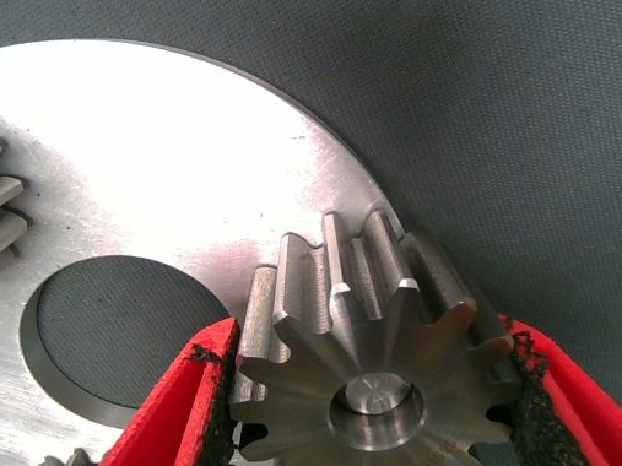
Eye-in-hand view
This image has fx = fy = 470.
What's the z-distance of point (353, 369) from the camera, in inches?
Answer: 3.0
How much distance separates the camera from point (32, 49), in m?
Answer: 0.086
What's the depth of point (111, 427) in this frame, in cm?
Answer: 12.7
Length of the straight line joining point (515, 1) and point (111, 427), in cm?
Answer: 13.9
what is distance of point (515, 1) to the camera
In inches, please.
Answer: 3.5
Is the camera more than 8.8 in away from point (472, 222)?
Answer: No
